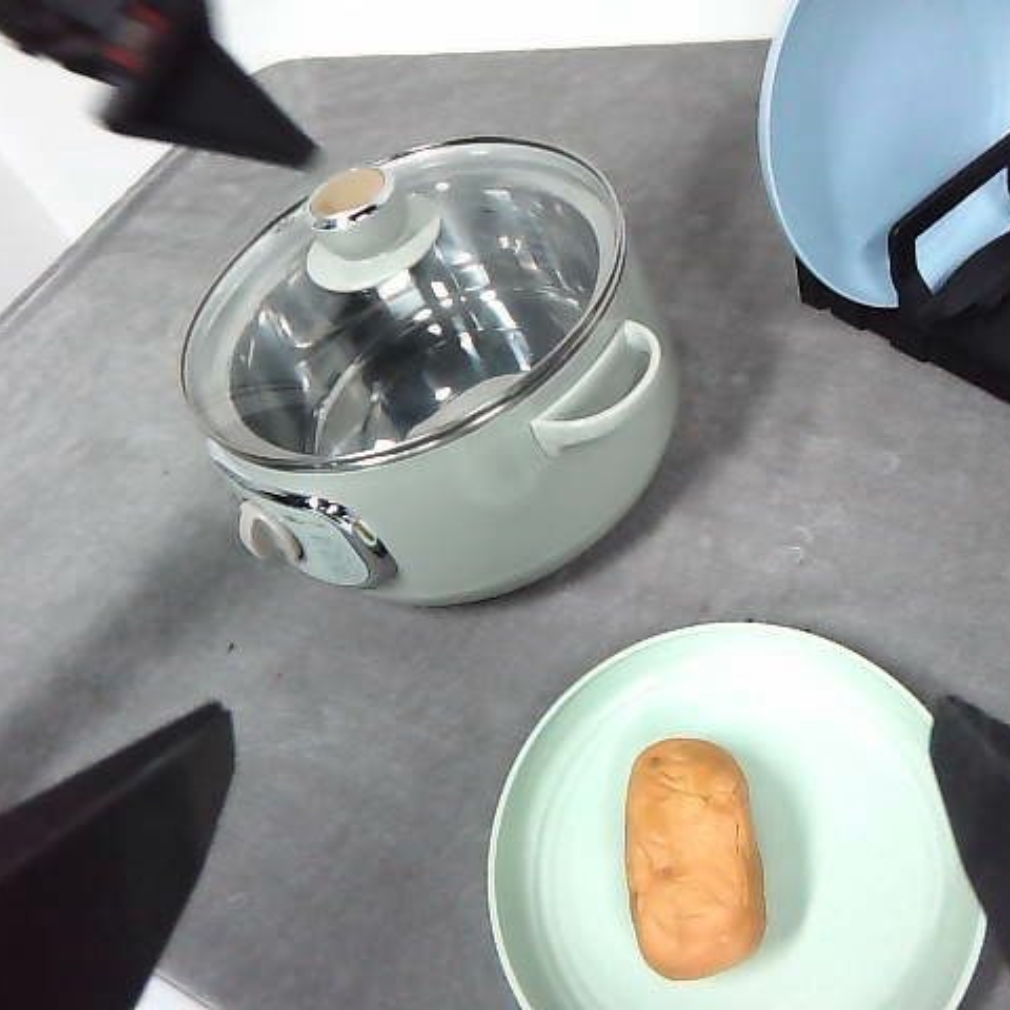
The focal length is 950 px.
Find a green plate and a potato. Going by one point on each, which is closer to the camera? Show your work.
Green plate: pixel (564, 844), depth ≈ 41.9 cm
Potato: pixel (695, 855), depth ≈ 35.7 cm
Depths: 35.7 < 41.9
Answer: potato
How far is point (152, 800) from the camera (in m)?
0.092
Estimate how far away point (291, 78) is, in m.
1.021
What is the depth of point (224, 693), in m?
0.535
